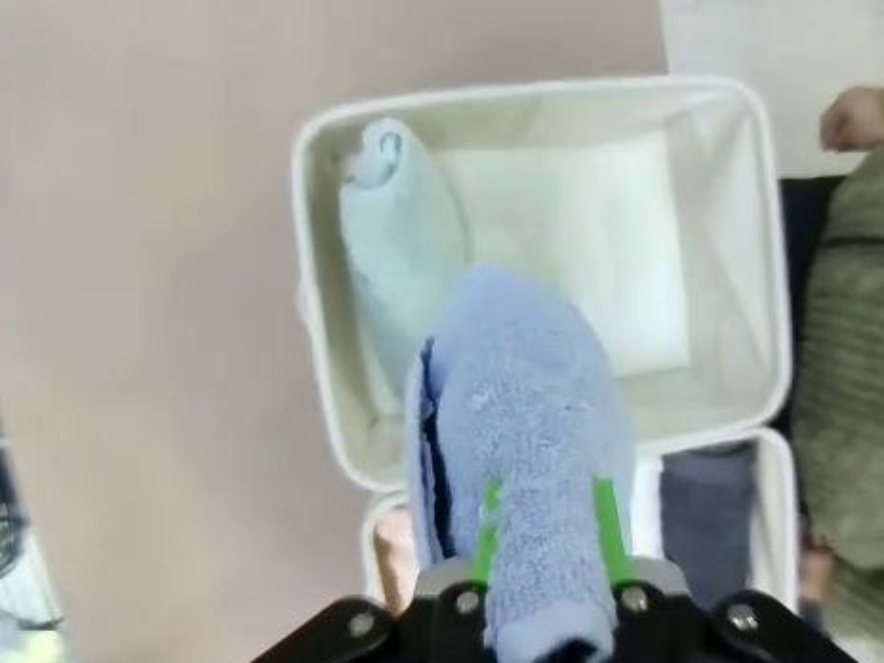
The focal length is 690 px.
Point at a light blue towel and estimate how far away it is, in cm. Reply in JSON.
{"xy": [401, 220], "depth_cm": 33.4}
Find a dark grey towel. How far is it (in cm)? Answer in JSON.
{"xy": [709, 496], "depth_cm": 47.9}
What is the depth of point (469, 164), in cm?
50.1
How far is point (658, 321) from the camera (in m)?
0.541
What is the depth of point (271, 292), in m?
0.494
